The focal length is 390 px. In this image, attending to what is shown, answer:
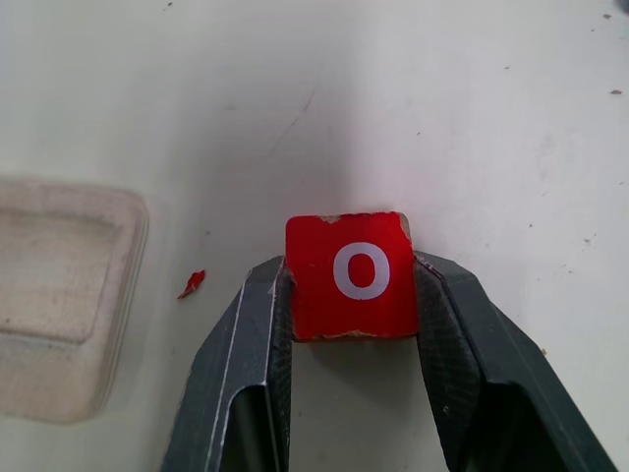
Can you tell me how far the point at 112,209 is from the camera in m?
0.111

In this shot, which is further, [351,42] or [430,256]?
[351,42]

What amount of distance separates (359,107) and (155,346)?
3.63 inches

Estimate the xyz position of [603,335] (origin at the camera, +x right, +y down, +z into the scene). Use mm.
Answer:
(78, 27, 102)

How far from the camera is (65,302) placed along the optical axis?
0.107m

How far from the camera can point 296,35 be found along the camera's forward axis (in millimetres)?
129

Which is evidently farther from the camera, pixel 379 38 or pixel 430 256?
pixel 379 38

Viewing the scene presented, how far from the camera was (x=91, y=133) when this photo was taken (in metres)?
0.121

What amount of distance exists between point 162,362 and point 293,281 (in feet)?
0.143

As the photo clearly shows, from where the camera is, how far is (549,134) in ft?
0.380

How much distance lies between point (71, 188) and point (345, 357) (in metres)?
0.094

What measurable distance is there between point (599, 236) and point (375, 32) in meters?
0.092

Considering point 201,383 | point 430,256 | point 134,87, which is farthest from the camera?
point 134,87

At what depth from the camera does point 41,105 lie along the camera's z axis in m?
0.126

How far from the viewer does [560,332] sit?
0.338 feet

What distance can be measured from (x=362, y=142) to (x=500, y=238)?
0.049m

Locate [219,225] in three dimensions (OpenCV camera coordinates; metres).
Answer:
(-0.026, -0.003, 0.113)

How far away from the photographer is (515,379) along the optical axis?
0.059m

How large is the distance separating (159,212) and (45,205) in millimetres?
34

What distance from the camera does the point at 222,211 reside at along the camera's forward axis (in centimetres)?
11.4

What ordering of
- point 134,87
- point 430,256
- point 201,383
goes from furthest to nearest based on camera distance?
point 134,87 → point 430,256 → point 201,383

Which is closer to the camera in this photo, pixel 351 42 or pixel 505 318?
pixel 505 318

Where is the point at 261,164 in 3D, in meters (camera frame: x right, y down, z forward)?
(-0.015, -0.022, 0.118)
